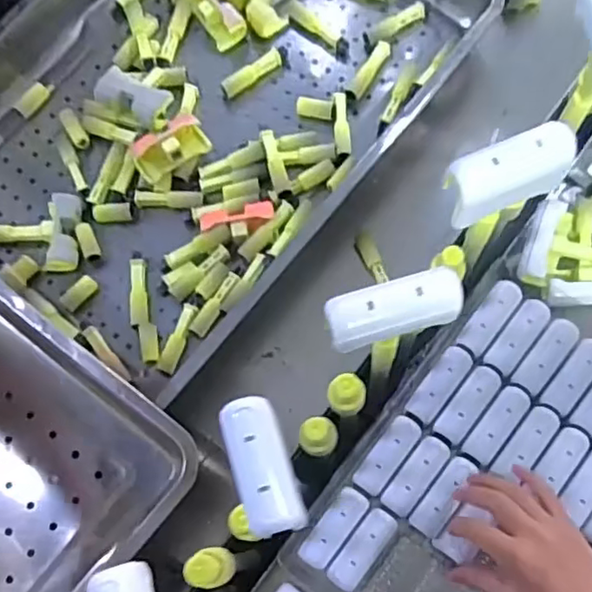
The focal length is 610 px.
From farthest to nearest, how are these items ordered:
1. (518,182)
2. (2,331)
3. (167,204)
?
(167,204)
(2,331)
(518,182)

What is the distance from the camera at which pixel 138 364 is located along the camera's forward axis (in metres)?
0.623

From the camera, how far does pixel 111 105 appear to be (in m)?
0.699

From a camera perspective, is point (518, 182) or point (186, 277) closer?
point (518, 182)

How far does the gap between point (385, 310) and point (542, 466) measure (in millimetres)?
273

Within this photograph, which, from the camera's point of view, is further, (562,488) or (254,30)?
(254,30)

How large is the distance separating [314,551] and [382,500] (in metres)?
0.076

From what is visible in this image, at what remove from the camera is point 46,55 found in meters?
0.772

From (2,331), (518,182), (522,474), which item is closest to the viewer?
(518,182)

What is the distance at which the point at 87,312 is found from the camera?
0.650 metres

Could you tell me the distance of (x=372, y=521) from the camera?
50.1cm

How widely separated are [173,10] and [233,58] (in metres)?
0.079

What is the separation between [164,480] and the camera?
0.516 meters

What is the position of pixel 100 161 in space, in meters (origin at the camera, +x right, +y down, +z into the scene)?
(-0.202, -0.130, 0.721)

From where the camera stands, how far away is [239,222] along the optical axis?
648mm

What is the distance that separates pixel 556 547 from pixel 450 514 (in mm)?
109

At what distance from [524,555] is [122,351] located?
1.388 feet

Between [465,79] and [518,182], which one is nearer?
[518,182]

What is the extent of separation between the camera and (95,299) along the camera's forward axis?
0.656 meters

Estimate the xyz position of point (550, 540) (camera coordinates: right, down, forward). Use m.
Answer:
(0.193, 0.184, 0.413)

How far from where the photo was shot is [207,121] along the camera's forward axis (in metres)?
0.721

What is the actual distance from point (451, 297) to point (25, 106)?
0.568 metres

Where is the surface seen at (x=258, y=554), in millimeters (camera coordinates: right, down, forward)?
(-34, 239, 527)
